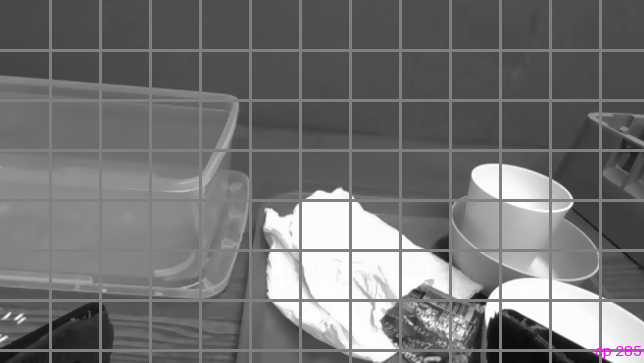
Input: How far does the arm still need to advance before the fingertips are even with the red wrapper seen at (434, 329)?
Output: 0.123 metres
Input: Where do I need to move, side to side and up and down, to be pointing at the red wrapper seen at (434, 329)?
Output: 0.089 metres to the right, 0.130 metres down
